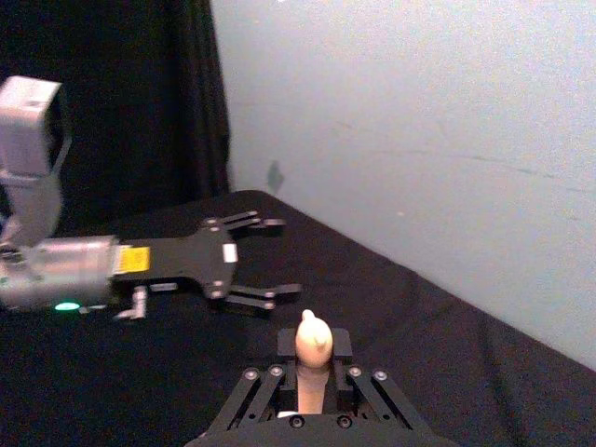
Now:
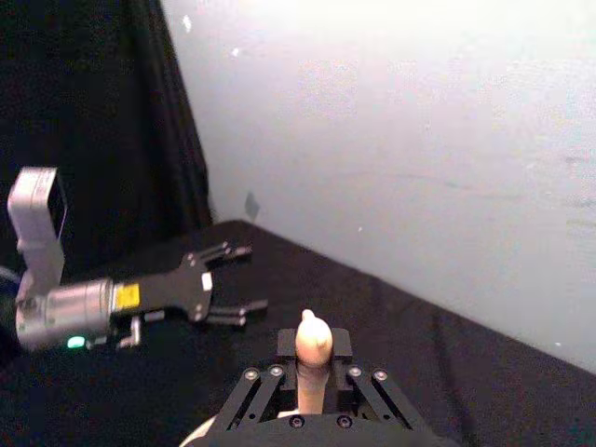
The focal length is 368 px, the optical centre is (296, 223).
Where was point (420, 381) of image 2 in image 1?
[467, 399]
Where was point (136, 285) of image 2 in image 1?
[146, 248]
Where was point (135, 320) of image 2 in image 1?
[139, 290]
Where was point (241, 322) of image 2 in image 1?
[267, 306]
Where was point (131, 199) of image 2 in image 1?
[146, 156]
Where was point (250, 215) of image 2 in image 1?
[273, 187]
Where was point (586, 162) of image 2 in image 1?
out of view
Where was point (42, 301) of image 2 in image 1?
[29, 252]
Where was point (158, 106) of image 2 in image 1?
[185, 57]
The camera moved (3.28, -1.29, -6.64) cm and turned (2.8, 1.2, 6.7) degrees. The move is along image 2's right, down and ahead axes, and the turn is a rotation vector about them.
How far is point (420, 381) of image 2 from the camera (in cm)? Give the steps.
In image 1: (467, 399)
Lens distortion: small
Corrected for the turn = (467, 399) rotated by (-2.8, -1.2, -6.7) degrees = (482, 398)
Disparity in x = 482 - 420 = 62 px
Pixels from centre = 482 - 296 = 186 px
Depth = (focal length * move right - pixels from centre * move ahead) / disparity = (368 * 3.28 - 186 * (-6.64)) / 62 = (1207.04 - (-1235.04)) / 62 = 2442.08 / 62 = 39.4 cm
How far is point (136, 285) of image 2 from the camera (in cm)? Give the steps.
In image 1: (146, 248)
Lens distortion: small
Corrected for the turn = (146, 248) rotated by (-2.8, -1.2, -6.7) degrees = (141, 284)
Disparity in x = 141 - 136 = 5 px, too small to triangulate
Depth: about 36.9 cm
